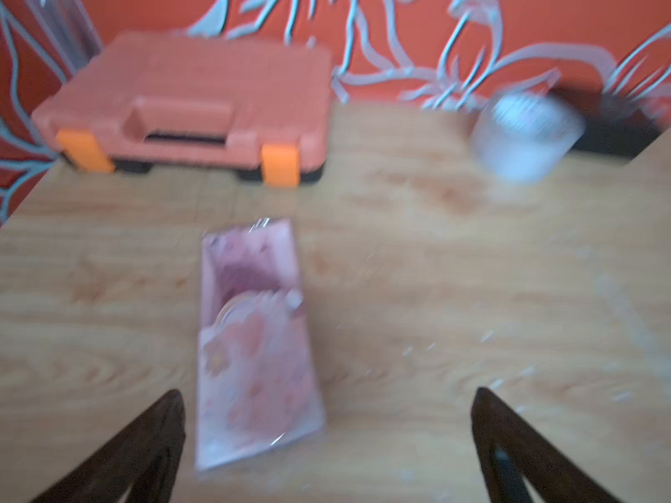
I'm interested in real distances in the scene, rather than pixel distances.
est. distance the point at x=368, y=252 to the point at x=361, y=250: 0.6cm.
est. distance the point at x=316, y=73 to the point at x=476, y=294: 27.8cm.
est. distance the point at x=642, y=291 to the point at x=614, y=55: 28.3cm.
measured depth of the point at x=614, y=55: 35.0cm.
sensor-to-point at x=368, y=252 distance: 26.1cm.
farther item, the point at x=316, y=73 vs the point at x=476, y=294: The point at x=316, y=73.
